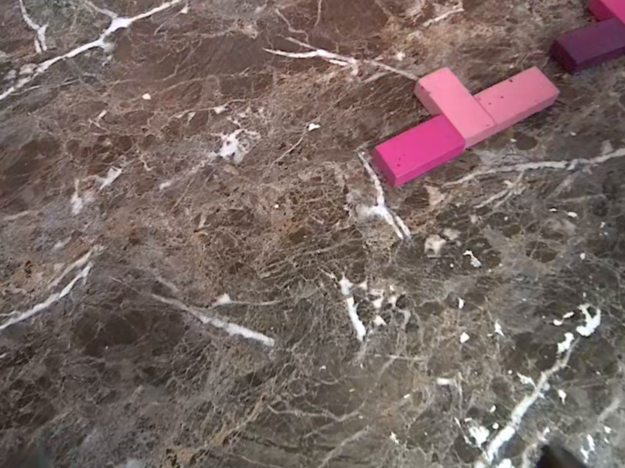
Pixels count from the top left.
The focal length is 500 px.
<question>Please report the distance between the lens and pixel (327, 259). Tell me briefly.</question>
<answer>Estimated at 13.4 in.</answer>
<question>distance camera pixel (95, 283)
Tell me briefly.</question>
<answer>Somewhere near 12.9 in.</answer>
<question>For this image, determine the depth of pixel (165, 361). Tell me briefly.</question>
<answer>Looks like 12.2 in.</answer>
